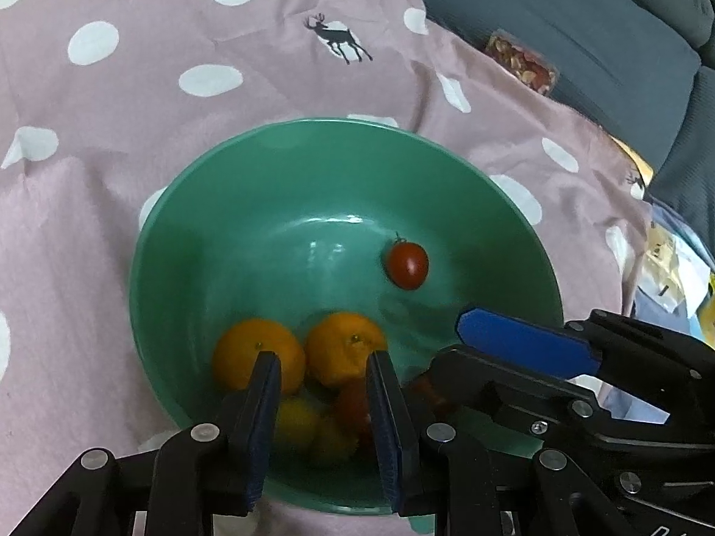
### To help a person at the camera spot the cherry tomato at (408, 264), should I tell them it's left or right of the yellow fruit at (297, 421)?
right

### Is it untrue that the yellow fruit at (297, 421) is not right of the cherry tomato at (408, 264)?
no

